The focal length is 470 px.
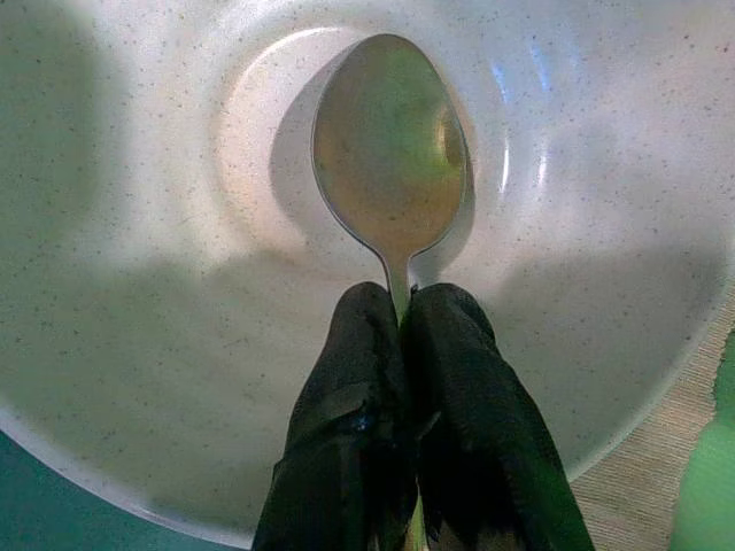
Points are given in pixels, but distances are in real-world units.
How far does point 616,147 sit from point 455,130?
0.042 meters

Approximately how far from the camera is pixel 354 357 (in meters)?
0.072

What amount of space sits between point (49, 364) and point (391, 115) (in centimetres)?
9.5

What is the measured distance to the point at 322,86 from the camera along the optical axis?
0.403 feet

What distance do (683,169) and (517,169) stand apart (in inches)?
1.55

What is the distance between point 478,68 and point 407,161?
0.111 feet

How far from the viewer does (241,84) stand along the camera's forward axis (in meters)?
0.122

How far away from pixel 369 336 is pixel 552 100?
91 mm

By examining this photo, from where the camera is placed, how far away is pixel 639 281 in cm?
11.3

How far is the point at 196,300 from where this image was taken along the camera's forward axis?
118 millimetres

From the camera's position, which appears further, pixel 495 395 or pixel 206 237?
pixel 206 237

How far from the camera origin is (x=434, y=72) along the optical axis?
0.403 ft

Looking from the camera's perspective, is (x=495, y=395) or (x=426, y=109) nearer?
(x=495, y=395)

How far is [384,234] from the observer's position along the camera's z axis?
12.0 centimetres

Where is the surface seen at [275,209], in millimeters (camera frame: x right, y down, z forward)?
(-25, -17, 125)

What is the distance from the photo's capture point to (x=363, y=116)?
12.2 centimetres

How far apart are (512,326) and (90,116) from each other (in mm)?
115

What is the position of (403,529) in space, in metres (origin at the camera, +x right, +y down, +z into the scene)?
(0.005, 0.036, 0.065)

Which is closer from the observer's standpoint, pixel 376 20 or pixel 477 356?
pixel 477 356

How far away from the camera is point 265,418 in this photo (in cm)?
10.5

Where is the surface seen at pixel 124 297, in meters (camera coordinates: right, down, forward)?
(-0.056, 0.006, 0.108)
